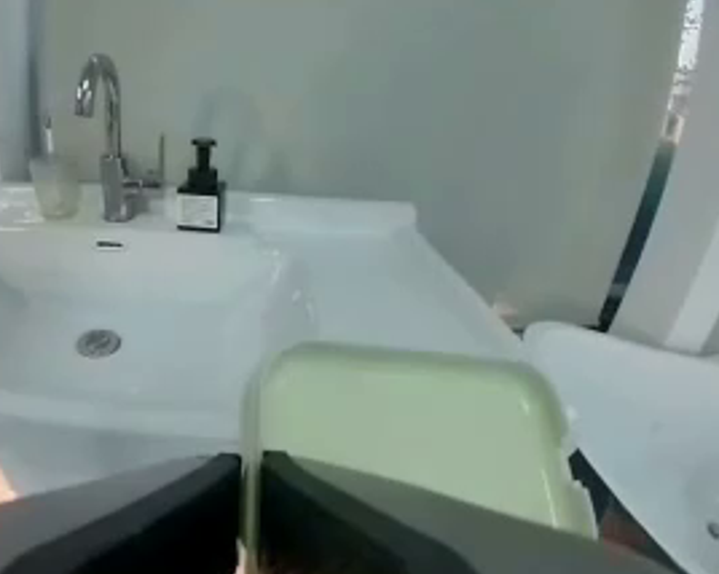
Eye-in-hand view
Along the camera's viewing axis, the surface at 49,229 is 51.5 cm out.
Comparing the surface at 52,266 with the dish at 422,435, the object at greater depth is the surface at 52,266.
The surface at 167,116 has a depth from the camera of 71.9 cm.
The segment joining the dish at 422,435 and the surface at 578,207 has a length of 105.4 cm.
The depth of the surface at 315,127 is 79.4 cm.
